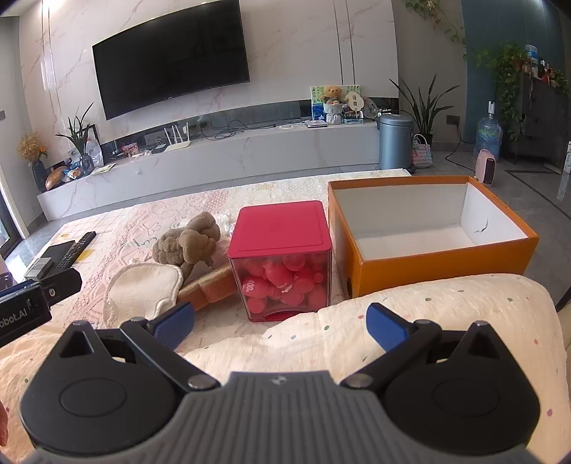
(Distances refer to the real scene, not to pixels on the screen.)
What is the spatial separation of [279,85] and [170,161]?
983 millimetres

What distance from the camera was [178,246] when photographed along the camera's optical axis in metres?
0.38

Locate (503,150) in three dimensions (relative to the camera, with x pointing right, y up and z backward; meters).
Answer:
(2.156, 0.890, -1.837)

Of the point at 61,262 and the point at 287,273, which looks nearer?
the point at 287,273

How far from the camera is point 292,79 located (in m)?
1.72

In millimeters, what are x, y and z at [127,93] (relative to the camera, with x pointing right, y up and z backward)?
(-1188, 1129, -1568)

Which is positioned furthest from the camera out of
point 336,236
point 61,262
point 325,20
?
point 325,20

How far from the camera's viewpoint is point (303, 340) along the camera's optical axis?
0.22m

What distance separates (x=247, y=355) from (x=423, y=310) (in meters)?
0.16

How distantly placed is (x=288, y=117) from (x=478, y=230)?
5.884ft

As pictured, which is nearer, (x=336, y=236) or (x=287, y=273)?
(x=287, y=273)

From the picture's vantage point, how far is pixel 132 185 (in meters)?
1.86

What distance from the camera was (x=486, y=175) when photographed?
1.39 metres

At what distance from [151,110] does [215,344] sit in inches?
83.72

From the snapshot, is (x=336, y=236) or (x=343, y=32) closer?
(x=336, y=236)

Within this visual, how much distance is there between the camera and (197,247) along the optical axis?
13.93 inches

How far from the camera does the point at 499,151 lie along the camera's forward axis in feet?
6.13

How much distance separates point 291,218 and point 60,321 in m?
0.48

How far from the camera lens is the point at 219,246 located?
0.40 metres

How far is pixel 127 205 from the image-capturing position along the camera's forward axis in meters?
1.89

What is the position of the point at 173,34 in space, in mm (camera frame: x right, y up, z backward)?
(-777, 1470, -1355)

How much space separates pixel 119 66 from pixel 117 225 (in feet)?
5.54

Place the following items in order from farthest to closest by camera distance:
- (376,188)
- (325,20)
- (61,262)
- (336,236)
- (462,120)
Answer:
(462,120) → (325,20) → (61,262) → (376,188) → (336,236)
